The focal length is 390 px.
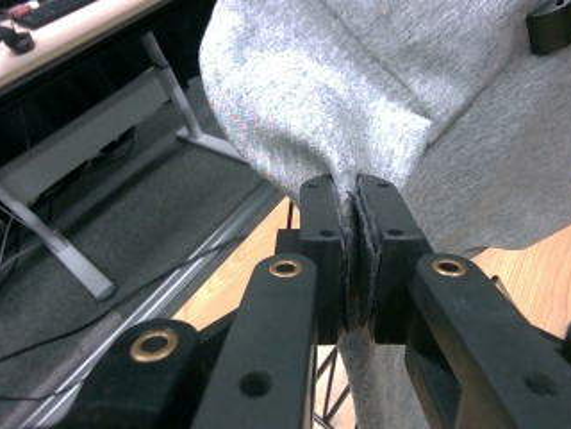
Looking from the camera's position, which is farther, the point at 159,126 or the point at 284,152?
the point at 159,126

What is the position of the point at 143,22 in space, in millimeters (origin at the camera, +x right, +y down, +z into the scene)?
(-380, -518, 1075)

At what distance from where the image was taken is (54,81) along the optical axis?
0.97m

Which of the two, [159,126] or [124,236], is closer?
[124,236]

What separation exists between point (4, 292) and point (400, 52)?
1796 millimetres

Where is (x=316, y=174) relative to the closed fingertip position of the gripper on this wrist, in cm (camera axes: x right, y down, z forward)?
(-1.0, -1.4, 0.8)

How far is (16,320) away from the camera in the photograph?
1.42m

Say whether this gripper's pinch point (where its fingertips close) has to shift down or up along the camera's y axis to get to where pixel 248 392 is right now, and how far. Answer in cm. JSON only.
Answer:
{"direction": "down", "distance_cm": 2.2}

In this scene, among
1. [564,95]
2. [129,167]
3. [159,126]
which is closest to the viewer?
[564,95]

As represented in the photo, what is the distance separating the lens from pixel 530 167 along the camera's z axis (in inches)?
7.54

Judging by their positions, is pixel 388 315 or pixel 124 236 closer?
pixel 388 315

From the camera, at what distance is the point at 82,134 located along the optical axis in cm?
154.3

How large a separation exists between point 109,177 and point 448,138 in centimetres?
195.8

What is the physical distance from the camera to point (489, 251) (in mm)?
414

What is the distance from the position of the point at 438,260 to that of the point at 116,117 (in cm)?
174.3

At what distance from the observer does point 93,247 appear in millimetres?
1583

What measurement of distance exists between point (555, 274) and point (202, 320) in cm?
38.3

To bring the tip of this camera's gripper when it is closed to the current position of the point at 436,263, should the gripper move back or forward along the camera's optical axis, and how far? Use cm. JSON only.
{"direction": "back", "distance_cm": 3.7}

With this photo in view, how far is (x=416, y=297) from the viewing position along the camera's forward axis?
7.4cm

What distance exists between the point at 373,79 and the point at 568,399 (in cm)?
12.8

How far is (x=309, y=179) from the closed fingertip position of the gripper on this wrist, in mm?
17

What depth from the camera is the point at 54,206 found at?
1.85 meters

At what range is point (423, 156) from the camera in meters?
0.16

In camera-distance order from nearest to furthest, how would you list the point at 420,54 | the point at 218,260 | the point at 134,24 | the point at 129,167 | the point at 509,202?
1. the point at 420,54
2. the point at 509,202
3. the point at 134,24
4. the point at 218,260
5. the point at 129,167

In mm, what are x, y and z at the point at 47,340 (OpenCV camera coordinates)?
(-774, 411, 1325)

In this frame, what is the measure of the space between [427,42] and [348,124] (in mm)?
55

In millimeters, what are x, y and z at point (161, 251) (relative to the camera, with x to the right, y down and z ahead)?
(-456, 136, 1481)
